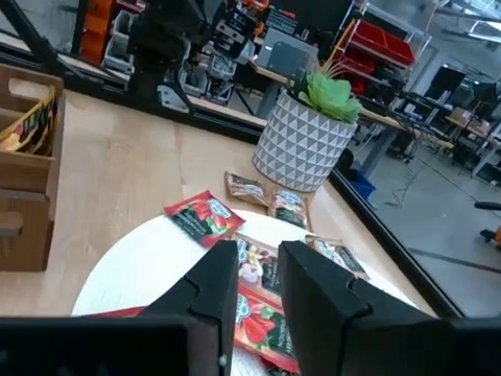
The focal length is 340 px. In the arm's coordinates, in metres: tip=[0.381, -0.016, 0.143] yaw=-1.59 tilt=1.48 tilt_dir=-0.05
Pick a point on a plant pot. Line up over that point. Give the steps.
Plant pot: at (303, 142)
Going straight down, the gripper lands: below the image
Offset right in the image ≈ 0.131 m
Offset up in the image ≈ 0.387 m
Image right, in the arm's axes = (cos(yaw), sin(yaw)) = (cos(-1.59), sin(-1.59)) = (-0.019, -1.000)
Image up, in the arm's axes = (-sin(yaw), cos(yaw)) = (1.000, -0.019)
Move = offset right * image right + offset up * image up = 0.131 * (-0.019, -1.000) + 0.387 * (1.000, -0.019) = (0.385, -0.138) m
New position = tip + move = (0.381, -0.016) + (0.385, -0.138) = (0.766, -0.154) m
Length of the move = sqrt(0.385^2 + (-0.138)^2) = 0.409 m
Lined up before the move (within 0.02 m)? 0.409 >= 0.02, so no
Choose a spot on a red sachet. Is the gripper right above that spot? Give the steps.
Red sachet: at (204, 217)
Going straight down, the gripper lands: below the image
Offset right in the image ≈ 0.013 m
Offset up in the image ≈ 0.226 m
Image right, in the arm's axes = (cos(yaw), sin(yaw)) = (cos(-1.59), sin(-1.59)) = (-0.019, -1.000)
Image up, in the arm's axes = (-sin(yaw), cos(yaw)) = (1.000, -0.019)
Move = offset right * image right + offset up * image up = 0.013 * (-0.019, -1.000) + 0.226 * (1.000, -0.019) = (0.226, -0.017) m
New position = tip + move = (0.381, -0.016) + (0.226, -0.017) = (0.607, -0.033) m
Length of the move = sqrt(0.226^2 + (-0.017)^2) = 0.227 m
Lined up (within 0.02 m)? 0.227 >= 0.02, so no
